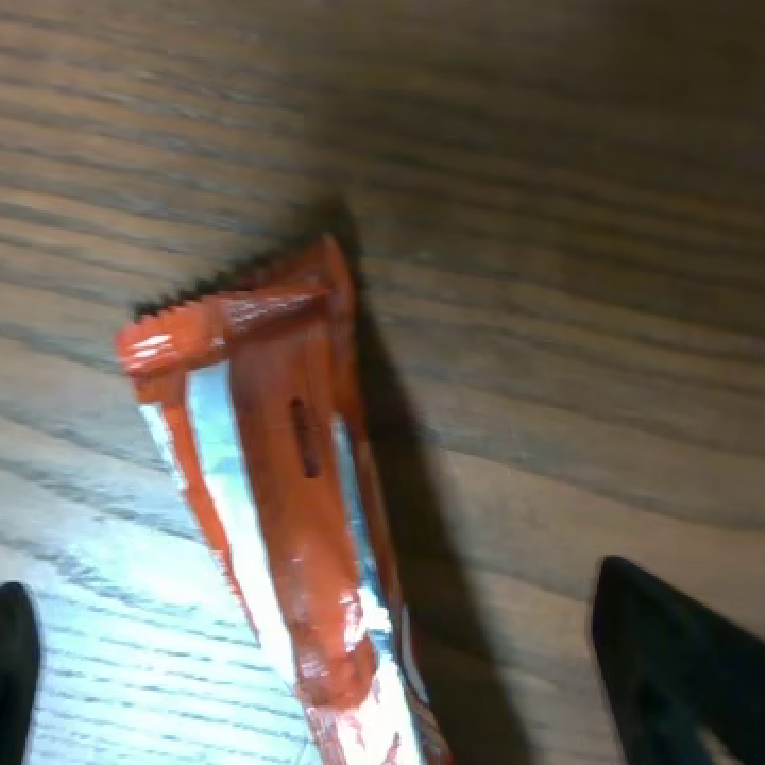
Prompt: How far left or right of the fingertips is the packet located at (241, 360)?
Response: Estimate: 1.0 centimetres to the left.

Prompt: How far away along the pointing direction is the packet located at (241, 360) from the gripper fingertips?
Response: 4.5 centimetres or so.

